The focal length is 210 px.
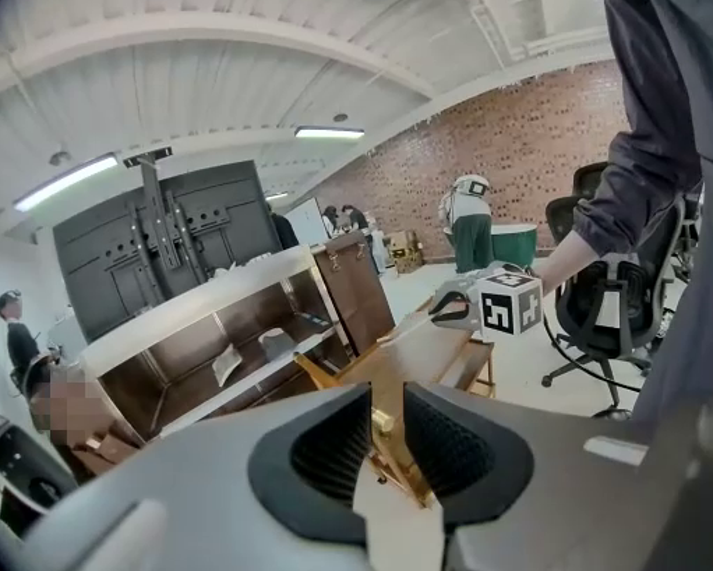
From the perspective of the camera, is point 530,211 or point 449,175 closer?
point 530,211

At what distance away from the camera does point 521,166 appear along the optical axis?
2206 millimetres

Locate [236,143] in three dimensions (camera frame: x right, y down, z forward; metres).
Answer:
(-1.758, -1.986, 2.512)

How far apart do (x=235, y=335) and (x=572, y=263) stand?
116.4cm

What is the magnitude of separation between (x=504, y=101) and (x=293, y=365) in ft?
13.019

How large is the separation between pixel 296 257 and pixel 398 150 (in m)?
3.877

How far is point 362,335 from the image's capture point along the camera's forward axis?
33.56 inches

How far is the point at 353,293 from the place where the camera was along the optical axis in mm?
820

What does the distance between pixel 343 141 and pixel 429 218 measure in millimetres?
2501

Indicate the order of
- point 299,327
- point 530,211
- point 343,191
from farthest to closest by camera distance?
point 343,191 > point 530,211 > point 299,327

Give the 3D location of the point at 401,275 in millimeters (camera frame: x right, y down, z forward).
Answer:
(837, -186, 3897)

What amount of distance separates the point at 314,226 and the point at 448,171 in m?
2.420

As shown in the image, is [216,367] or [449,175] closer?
[216,367]

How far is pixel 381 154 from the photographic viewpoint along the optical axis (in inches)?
149.29

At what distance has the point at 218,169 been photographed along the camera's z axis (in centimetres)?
100.9

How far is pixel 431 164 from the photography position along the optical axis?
3168 mm

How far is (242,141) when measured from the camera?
8.368 ft

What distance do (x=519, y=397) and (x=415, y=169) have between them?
3.755m

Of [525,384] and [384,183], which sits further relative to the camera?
[384,183]

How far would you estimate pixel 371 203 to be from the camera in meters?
4.453

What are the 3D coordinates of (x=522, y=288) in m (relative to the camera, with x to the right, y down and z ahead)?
(0.194, 0.004, 0.202)

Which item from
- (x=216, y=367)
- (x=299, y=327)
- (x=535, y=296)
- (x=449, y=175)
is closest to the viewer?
(x=535, y=296)

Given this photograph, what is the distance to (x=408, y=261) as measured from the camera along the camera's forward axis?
13.085 feet
